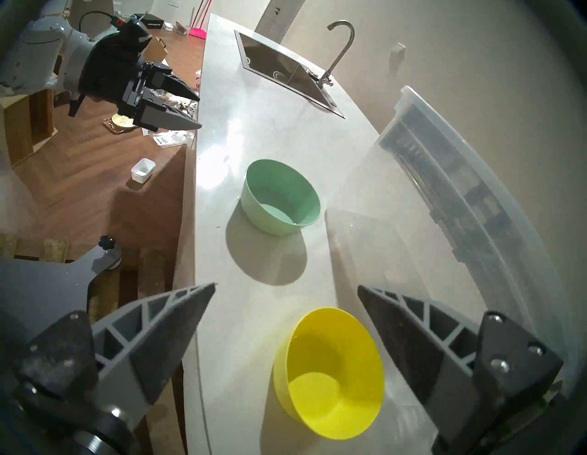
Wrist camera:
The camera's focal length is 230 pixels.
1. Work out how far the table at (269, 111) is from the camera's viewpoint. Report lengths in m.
0.546 m.
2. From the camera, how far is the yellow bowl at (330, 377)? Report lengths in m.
0.229 m.
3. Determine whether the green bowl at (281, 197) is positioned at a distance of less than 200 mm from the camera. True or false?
False.
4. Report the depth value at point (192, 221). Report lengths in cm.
26.2 cm.
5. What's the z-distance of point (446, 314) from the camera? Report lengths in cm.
7.0 cm.
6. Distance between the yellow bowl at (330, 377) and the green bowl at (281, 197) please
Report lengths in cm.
25.6 cm.
